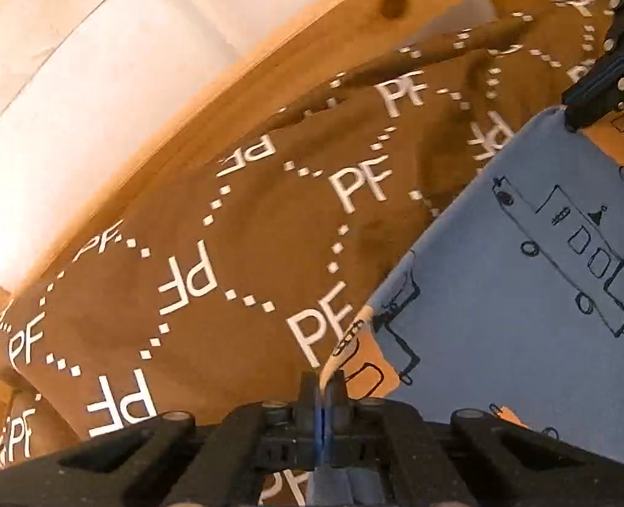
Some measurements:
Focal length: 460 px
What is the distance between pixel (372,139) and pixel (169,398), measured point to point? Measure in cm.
Estimated: 16.4 cm.

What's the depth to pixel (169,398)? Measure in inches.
I'd say 7.3 in.

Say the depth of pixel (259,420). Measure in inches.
3.8 in.

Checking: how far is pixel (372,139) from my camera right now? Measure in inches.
9.3 in from the camera.

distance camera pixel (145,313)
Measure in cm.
Looks like 20.5 cm.

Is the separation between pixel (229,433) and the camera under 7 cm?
Nope

